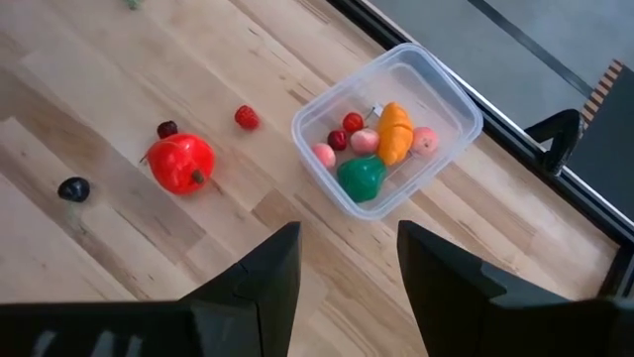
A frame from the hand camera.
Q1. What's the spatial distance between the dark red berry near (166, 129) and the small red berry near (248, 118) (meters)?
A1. ~0.084 meters.

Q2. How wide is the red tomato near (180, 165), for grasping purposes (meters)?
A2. ~0.058 meters.

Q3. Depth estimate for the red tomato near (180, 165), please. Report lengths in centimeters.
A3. ~29.6 centimeters.

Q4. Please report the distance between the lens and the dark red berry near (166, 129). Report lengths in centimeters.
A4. ~33.4 centimeters.

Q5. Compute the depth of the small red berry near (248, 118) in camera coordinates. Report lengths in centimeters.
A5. ~35.2 centimeters.

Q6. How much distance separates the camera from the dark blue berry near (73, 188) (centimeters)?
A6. ~30.3 centimeters.

